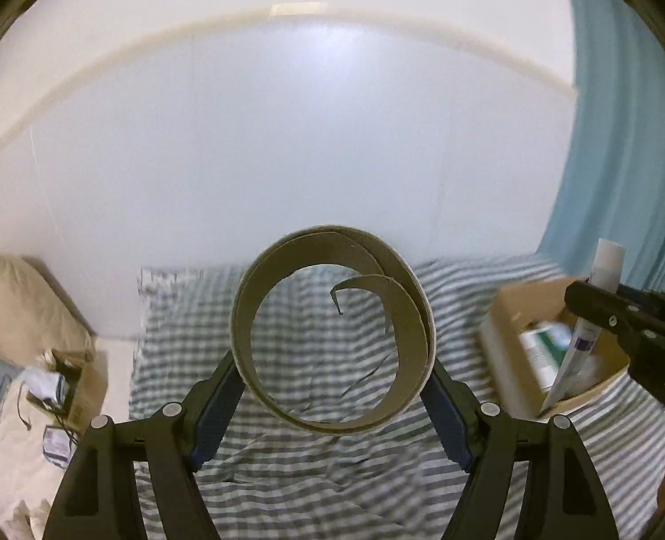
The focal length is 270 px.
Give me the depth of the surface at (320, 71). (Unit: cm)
30.5 cm.
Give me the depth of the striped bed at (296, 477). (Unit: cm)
24.2 cm.
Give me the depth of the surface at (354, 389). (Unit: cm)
35.3 cm.
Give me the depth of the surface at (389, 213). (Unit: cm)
45.1 cm.
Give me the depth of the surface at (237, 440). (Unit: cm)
27.8 cm.
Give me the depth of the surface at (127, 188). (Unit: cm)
35.0 cm.
